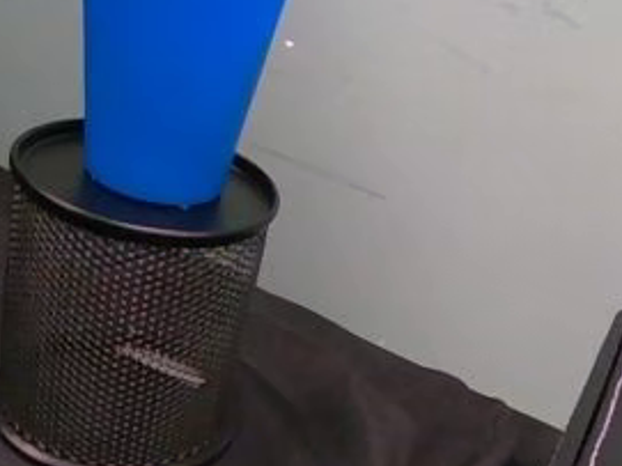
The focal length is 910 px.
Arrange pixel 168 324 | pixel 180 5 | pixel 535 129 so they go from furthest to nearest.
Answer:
pixel 535 129, pixel 168 324, pixel 180 5

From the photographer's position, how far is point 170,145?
0.280m

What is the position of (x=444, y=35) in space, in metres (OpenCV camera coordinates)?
(0.100, -0.146, 0.683)

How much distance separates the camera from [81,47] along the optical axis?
32.54 inches

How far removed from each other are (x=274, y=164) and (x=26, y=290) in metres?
0.494

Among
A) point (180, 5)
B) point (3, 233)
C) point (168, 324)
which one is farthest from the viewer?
point (3, 233)

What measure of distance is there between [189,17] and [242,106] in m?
0.035

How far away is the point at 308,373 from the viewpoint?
39.1cm

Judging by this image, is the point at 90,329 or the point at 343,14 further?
the point at 343,14

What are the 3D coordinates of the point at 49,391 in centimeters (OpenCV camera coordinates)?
(-8.3, 5.1, 30.0)

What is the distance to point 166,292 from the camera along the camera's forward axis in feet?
0.910

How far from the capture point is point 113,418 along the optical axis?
0.298m

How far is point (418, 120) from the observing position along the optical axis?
2.331ft

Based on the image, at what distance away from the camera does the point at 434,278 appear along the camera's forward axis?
2.448 ft

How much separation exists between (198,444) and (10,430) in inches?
2.44

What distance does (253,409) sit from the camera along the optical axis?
361 mm

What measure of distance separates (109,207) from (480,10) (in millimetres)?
456

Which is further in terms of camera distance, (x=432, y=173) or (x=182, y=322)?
(x=432, y=173)

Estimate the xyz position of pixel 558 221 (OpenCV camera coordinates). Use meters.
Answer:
(0.191, -0.009, 0.685)

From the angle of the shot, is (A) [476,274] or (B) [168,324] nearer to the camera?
(B) [168,324]

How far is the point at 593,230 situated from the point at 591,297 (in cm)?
5.5

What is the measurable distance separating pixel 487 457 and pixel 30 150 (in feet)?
0.686

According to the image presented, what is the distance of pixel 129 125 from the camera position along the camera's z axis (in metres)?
0.279
